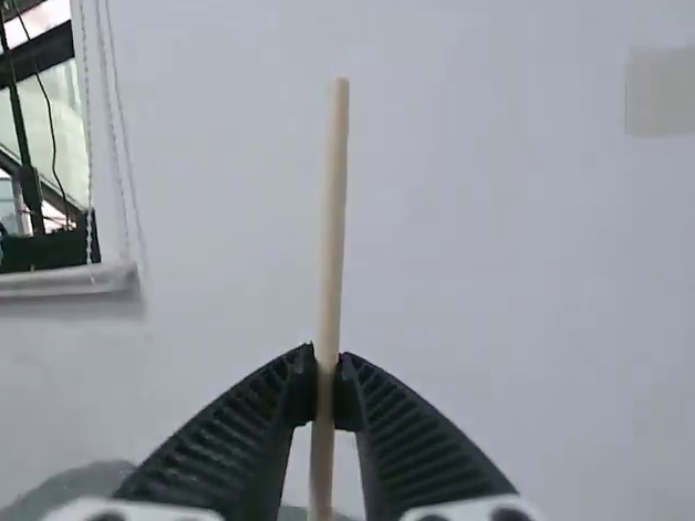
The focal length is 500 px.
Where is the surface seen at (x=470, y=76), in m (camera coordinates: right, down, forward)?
(0.090, -0.134, 0.366)

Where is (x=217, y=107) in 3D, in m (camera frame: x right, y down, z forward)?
(-0.123, -0.144, 0.474)

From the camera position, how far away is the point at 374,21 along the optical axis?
0.400 m

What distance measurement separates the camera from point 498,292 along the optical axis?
1.224 feet

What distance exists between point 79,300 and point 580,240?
1.772ft

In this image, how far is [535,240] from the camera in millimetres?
357

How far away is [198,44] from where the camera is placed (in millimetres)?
481

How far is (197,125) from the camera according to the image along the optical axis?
0.487m

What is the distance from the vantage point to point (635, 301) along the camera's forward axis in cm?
33.6

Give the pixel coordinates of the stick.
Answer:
(333, 215)

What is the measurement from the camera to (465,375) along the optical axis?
1.292 ft

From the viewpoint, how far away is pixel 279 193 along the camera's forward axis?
0.450 metres

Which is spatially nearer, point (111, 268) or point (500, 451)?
point (500, 451)

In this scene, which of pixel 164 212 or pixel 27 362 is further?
pixel 27 362

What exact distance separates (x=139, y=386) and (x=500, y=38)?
19.81 inches

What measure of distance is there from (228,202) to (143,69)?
178 mm

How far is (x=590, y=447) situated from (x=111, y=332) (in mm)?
499
